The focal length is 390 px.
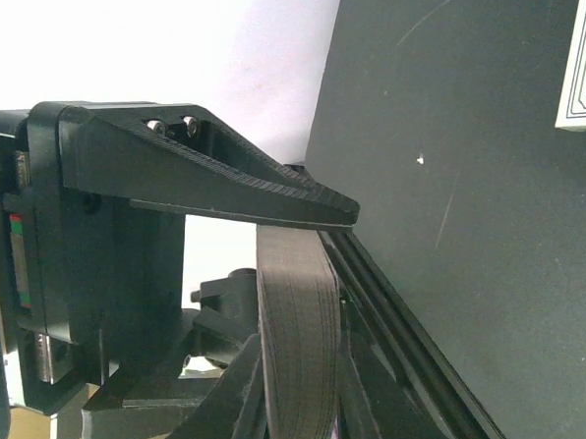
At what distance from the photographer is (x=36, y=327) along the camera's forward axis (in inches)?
4.58

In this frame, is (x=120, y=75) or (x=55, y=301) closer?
(x=55, y=301)

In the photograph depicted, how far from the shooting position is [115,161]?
0.321ft

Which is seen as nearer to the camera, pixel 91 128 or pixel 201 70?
pixel 91 128

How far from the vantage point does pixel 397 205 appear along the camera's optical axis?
1.109ft

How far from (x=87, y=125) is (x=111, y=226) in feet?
0.121

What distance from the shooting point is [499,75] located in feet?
0.777

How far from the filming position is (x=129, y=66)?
505 millimetres

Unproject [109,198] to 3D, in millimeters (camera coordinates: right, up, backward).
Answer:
(-56, 6, -118)

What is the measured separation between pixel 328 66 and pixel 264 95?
0.121 metres

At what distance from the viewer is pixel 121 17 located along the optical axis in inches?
18.66

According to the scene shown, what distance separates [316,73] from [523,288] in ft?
1.463

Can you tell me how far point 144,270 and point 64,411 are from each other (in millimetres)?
55

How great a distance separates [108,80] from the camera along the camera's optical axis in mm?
507

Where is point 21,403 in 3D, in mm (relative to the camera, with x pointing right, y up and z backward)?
(-90, -61, -126)

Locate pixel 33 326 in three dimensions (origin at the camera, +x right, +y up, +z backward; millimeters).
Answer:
(-79, -33, -117)

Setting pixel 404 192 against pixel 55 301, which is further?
pixel 404 192

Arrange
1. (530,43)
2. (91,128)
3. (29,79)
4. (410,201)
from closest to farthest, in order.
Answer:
(91,128)
(530,43)
(410,201)
(29,79)

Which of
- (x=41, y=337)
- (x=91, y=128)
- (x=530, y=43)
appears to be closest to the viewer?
(x=91, y=128)

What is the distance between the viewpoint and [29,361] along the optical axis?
0.412ft

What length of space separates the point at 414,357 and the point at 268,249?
0.840ft

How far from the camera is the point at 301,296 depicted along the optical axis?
0.266ft

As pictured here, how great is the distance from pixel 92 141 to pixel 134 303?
6.7cm
